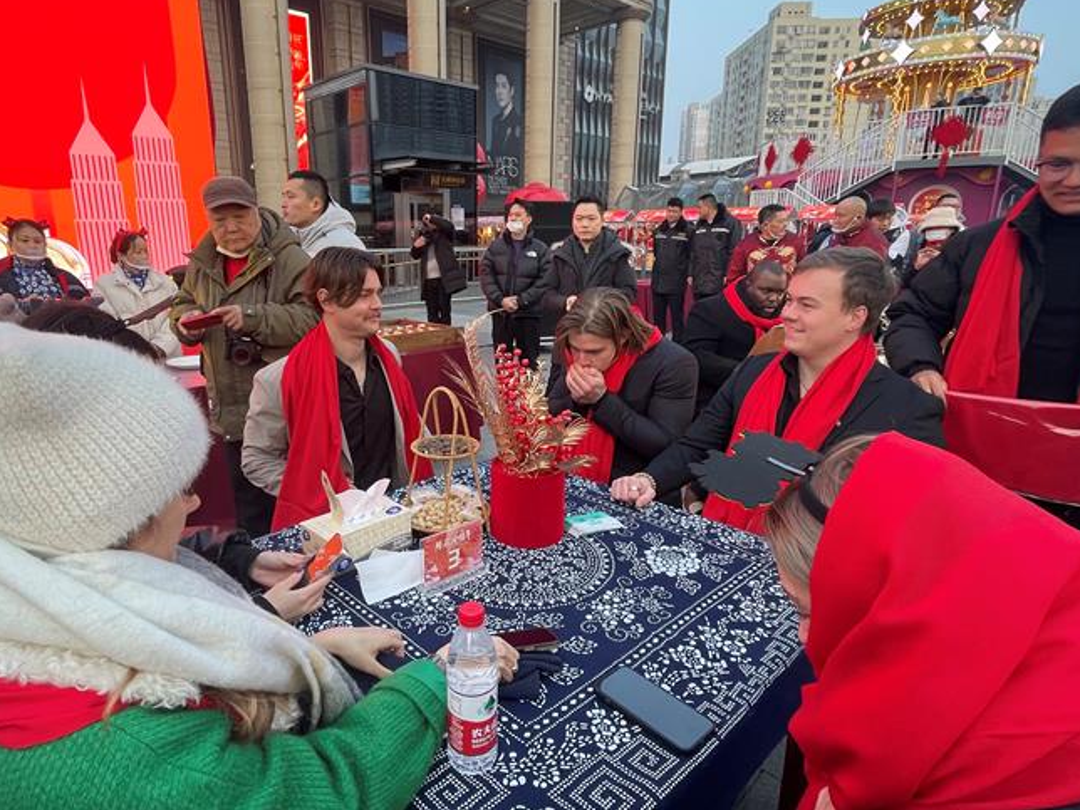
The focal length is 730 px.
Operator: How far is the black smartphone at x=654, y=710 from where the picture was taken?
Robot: ~95.5 cm
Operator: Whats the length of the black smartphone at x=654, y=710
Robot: ~15.7 cm
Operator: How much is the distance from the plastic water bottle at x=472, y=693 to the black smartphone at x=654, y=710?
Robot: ~26.3 cm
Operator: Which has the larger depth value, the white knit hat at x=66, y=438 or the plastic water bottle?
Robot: The plastic water bottle
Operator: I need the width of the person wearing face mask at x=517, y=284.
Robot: ~43.4 cm
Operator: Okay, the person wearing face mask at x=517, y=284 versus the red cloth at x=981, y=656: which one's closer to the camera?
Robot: The red cloth
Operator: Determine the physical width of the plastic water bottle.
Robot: ~5.8 cm
